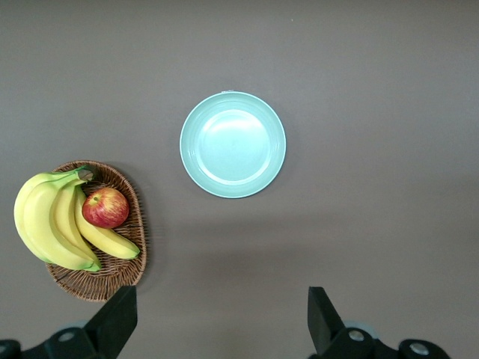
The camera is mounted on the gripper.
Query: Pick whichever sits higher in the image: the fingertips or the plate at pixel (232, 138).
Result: the plate at pixel (232, 138)
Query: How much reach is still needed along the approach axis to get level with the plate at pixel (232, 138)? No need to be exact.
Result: ~0.41 m
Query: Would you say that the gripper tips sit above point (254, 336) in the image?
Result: yes
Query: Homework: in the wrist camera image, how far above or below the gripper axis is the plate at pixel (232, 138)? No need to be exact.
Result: 0.11 m up
